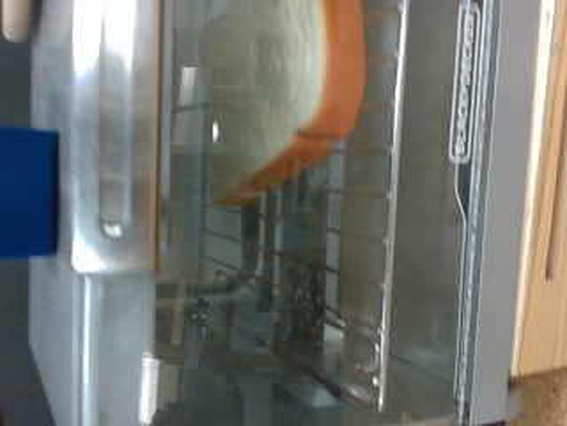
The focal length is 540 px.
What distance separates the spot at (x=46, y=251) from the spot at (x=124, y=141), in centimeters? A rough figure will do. 11 cm
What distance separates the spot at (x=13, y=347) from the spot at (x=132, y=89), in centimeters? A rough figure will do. 54 cm
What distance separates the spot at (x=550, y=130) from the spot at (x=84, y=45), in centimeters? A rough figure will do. 20 cm
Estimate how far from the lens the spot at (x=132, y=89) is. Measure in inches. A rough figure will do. 5 in
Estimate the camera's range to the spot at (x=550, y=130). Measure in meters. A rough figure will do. 0.24 m
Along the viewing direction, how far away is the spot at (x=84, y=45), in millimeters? 128 mm
